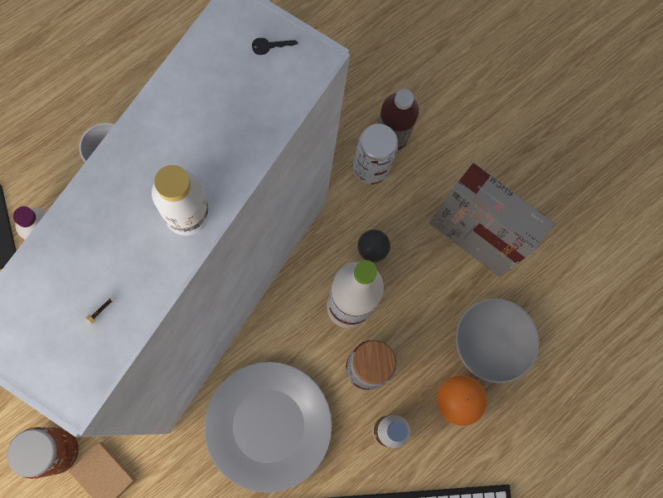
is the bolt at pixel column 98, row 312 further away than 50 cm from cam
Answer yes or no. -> Yes.
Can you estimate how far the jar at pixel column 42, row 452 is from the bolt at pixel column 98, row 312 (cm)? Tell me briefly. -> Somewhere around 48 cm.
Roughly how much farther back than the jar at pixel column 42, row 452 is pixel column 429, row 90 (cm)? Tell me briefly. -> Pixel column 429, row 90 is 31 cm farther back.
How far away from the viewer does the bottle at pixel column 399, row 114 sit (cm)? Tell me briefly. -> Somewhere near 125 cm.
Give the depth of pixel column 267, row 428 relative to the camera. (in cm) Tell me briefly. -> 125 cm.
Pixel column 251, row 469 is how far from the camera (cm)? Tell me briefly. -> 123 cm or so.
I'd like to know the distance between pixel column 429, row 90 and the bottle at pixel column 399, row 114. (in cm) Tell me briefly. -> Approximately 19 cm.
